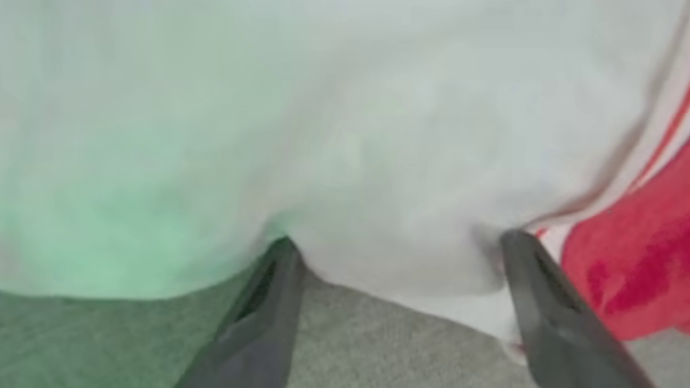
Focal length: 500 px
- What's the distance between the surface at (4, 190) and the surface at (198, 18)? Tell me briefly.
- Around 40mm, point to point.
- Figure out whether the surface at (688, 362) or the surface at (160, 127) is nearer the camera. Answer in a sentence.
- The surface at (160, 127) sits closer.
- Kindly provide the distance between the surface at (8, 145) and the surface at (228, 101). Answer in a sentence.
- It comes to 32mm.
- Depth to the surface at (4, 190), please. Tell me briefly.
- Maybe 84mm.
